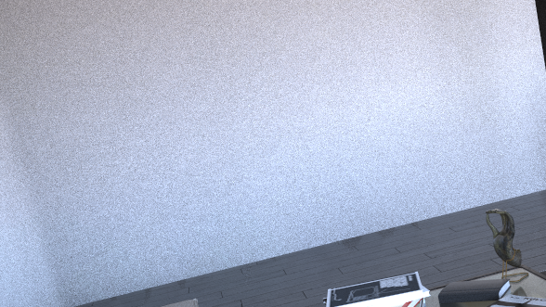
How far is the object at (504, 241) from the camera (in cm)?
243.0
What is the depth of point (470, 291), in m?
2.361
